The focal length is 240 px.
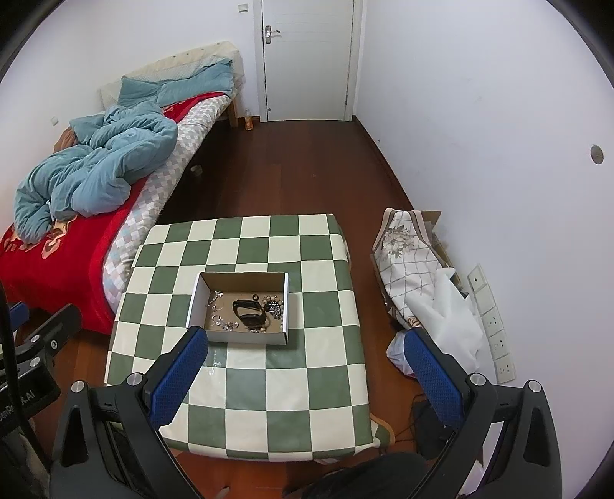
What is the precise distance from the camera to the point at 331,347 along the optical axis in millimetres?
427

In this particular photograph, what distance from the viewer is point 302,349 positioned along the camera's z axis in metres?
0.425

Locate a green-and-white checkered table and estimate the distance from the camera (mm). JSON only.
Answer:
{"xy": [292, 384], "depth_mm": 385}

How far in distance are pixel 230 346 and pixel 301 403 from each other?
175mm

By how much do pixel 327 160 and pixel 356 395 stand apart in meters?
1.597

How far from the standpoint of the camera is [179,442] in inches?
11.62

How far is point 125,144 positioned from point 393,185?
1501mm

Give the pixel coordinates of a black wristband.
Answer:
(248,310)

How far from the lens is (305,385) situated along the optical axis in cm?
38.3

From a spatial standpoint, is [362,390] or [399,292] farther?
[399,292]

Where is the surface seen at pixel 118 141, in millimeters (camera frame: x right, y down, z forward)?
(-715, -458, 604)

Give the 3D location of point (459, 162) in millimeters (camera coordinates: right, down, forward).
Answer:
(626, -401, 755)

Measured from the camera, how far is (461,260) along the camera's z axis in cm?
81.8

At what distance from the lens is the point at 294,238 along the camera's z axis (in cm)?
58.4

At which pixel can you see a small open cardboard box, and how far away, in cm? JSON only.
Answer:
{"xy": [237, 337], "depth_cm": 39.0}

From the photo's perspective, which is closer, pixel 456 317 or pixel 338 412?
pixel 338 412

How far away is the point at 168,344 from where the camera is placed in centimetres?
41.3

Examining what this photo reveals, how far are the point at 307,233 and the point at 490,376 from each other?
2.668 feet

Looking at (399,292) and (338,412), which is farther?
(399,292)

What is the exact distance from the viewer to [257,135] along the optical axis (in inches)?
74.90
